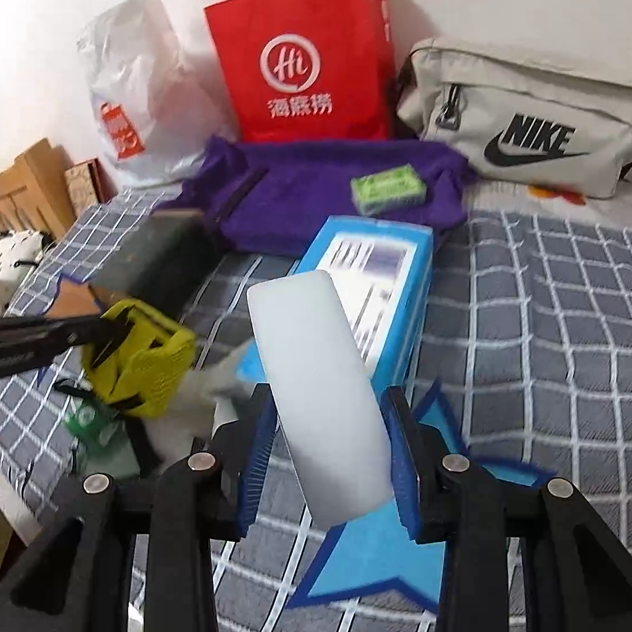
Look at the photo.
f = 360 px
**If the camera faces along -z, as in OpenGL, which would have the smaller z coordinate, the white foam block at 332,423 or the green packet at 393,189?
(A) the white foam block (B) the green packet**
B

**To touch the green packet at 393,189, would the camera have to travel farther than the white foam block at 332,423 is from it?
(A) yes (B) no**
A

